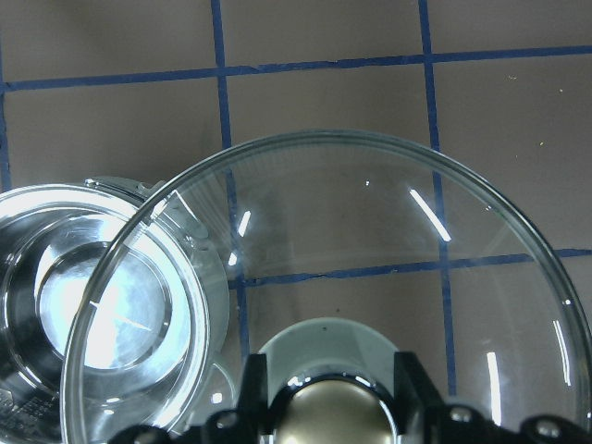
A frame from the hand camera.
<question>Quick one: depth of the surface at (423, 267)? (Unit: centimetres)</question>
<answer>approx. 49.0 cm</answer>
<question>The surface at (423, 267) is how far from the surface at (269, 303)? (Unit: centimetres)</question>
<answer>approx. 18.0 cm</answer>
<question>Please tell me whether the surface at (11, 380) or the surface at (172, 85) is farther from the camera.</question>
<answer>the surface at (172, 85)</answer>
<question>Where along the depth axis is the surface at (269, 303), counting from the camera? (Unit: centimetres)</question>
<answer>approx. 48.1 cm</answer>
